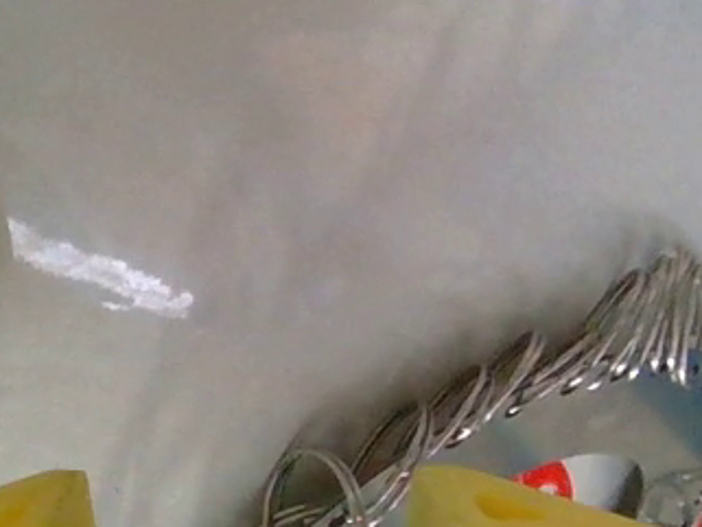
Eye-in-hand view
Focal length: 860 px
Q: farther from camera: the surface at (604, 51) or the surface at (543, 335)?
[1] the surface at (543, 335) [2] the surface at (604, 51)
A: 1
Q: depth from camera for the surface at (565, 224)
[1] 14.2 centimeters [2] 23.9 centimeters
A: 1
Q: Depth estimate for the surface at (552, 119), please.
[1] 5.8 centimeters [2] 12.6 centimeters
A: 2
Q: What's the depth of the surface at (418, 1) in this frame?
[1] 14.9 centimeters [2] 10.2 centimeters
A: 2
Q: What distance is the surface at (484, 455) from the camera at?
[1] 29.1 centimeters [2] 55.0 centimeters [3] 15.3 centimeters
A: 3
